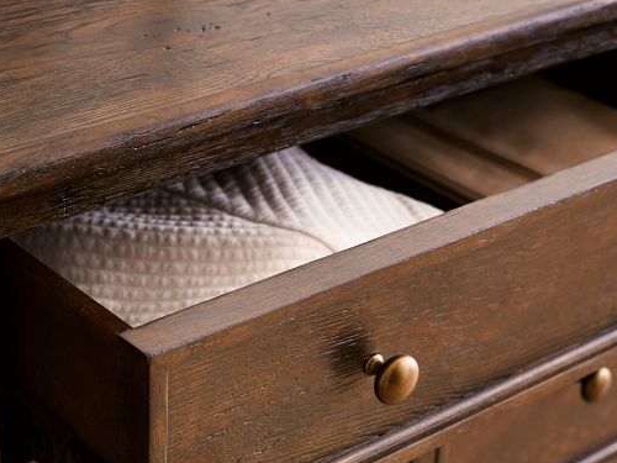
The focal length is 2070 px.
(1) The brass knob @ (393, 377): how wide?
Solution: ~0.03 metres.
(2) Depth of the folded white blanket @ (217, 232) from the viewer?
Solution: ~1.44 metres.
